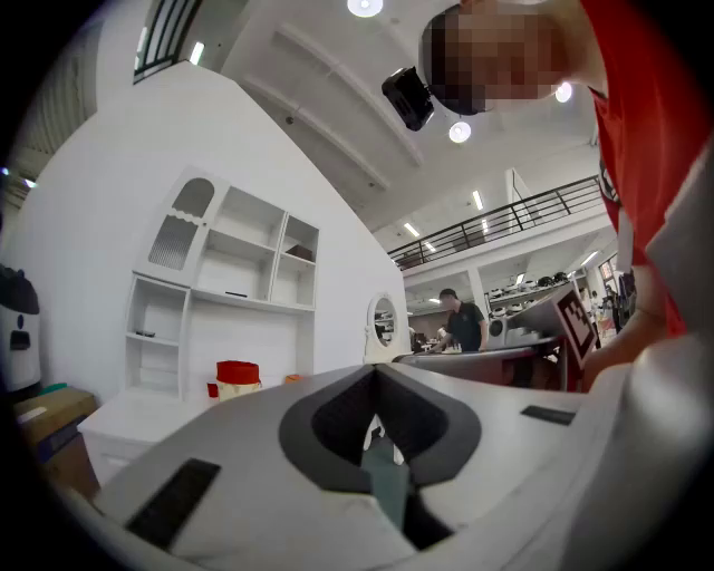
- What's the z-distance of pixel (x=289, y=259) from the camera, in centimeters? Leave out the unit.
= 104.8
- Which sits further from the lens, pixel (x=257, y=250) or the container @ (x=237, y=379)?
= pixel (x=257, y=250)
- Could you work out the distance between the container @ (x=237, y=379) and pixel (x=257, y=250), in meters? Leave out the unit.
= 0.716
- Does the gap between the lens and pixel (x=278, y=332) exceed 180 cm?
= Nope
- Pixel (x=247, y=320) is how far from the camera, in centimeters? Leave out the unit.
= 91.6
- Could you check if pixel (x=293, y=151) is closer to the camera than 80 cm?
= Nope
